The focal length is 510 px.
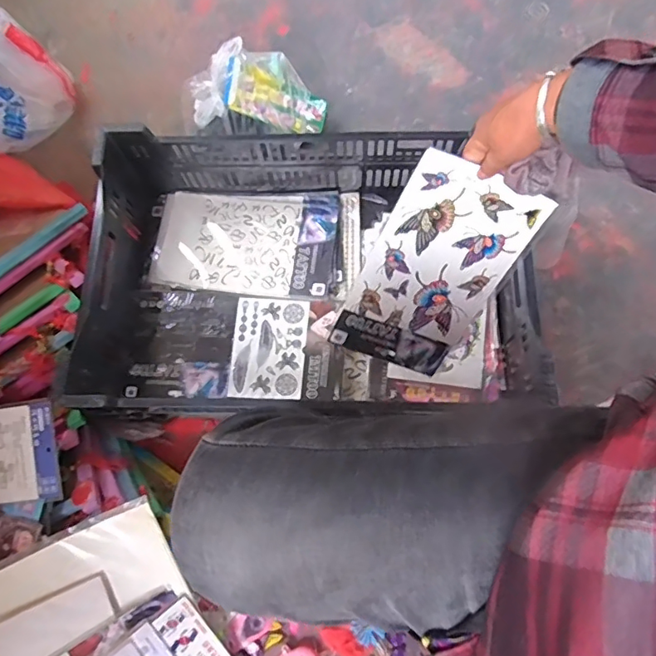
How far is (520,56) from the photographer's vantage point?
3.190ft

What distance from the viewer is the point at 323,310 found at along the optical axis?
78.4cm

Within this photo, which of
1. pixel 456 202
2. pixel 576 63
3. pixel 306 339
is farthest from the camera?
pixel 306 339

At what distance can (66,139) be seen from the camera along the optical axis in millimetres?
951

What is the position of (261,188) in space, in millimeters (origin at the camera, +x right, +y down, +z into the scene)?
(-110, -234, 853)

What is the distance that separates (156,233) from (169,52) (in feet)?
1.32

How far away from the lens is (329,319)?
77.9cm

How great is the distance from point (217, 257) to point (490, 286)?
0.43m

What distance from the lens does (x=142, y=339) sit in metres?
0.79

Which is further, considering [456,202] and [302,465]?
[456,202]

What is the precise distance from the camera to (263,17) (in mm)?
1008

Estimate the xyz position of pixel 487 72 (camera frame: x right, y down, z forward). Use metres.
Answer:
(0.303, -0.484, 0.967)

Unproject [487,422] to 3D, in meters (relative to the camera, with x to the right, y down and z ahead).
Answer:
(0.114, 0.067, 0.363)

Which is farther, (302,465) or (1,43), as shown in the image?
(1,43)

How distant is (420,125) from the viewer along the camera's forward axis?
92.9 cm

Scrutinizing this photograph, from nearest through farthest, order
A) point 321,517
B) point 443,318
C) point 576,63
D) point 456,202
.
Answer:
point 321,517 < point 576,63 < point 456,202 < point 443,318

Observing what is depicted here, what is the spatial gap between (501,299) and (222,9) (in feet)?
2.62

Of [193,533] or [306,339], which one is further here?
[306,339]

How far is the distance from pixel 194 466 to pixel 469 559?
0.597 feet

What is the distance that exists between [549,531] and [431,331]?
45.0 centimetres

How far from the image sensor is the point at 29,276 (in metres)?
0.76

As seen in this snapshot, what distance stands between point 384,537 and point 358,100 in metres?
0.86

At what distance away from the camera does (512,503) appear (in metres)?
0.32
